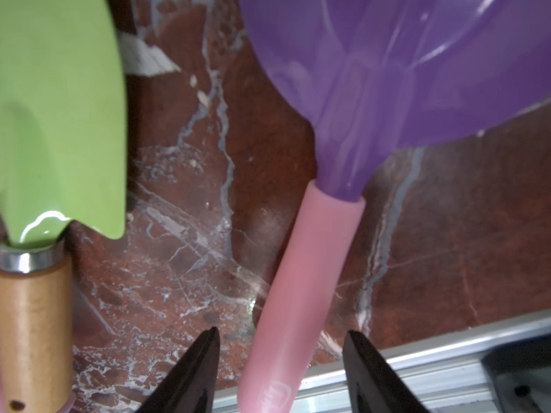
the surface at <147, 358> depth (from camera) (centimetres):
14.3
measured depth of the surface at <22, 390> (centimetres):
10.0
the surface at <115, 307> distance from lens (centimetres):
12.0
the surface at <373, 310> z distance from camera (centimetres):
10.3
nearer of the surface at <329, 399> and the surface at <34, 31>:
surface at <34, 31>
